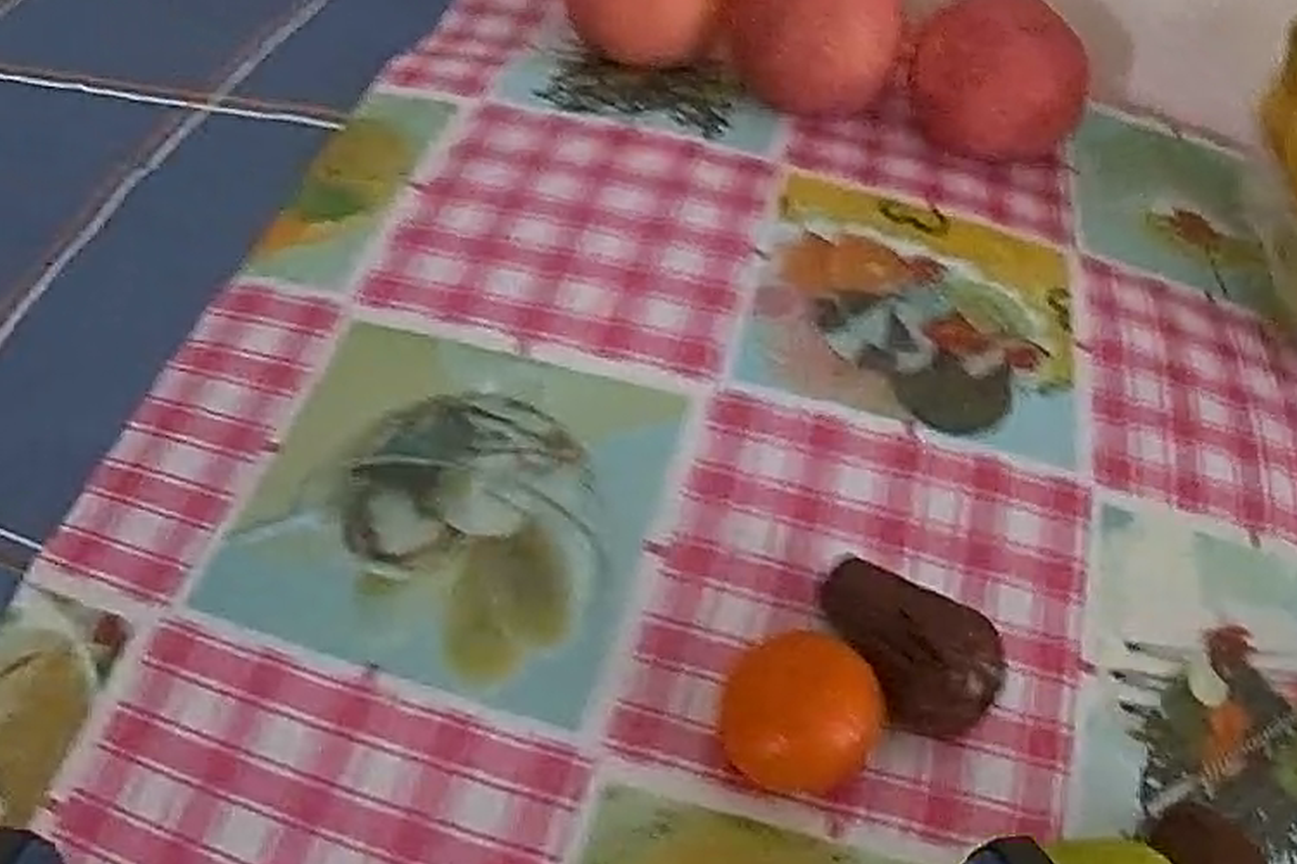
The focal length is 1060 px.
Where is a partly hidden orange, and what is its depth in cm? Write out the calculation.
Pixel: (805, 709)
Edge pixels: (802, 631), (802, 792)
Span in pixels = 792 - 631 = 161 px
Real span: about 3.7 cm
Depth = focal length * real span / span in pixels = 1060 * 3.7 / 161 = 24.4 cm
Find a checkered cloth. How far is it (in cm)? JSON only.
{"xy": [603, 241], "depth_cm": 35.5}
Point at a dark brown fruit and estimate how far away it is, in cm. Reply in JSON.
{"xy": [1218, 857], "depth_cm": 19.9}
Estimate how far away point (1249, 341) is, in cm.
33.1
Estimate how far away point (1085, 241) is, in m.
0.364
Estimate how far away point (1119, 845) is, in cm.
20.1
